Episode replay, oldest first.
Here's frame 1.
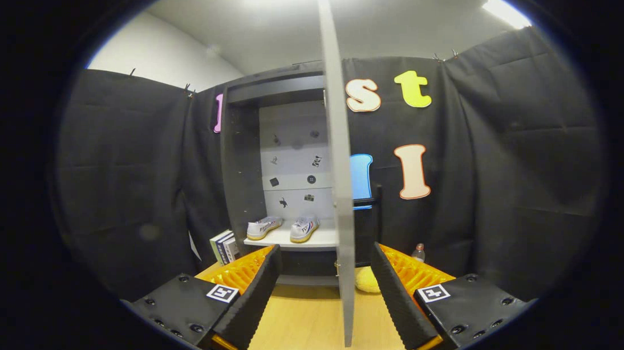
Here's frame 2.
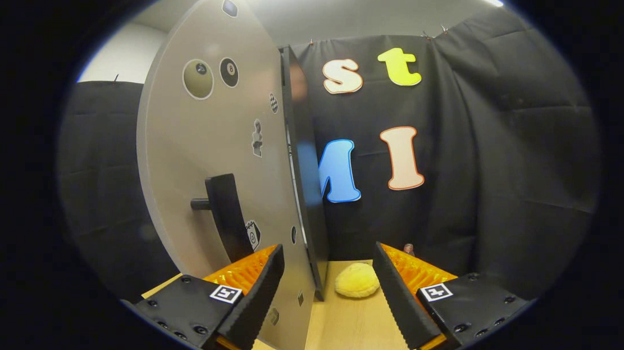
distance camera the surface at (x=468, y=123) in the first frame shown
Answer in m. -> 0.70
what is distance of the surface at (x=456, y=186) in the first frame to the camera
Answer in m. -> 0.76
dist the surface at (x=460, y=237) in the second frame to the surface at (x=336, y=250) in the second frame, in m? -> 0.66
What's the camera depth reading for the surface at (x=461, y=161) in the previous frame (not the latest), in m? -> 0.74
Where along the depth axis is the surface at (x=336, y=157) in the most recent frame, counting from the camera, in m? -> 0.81
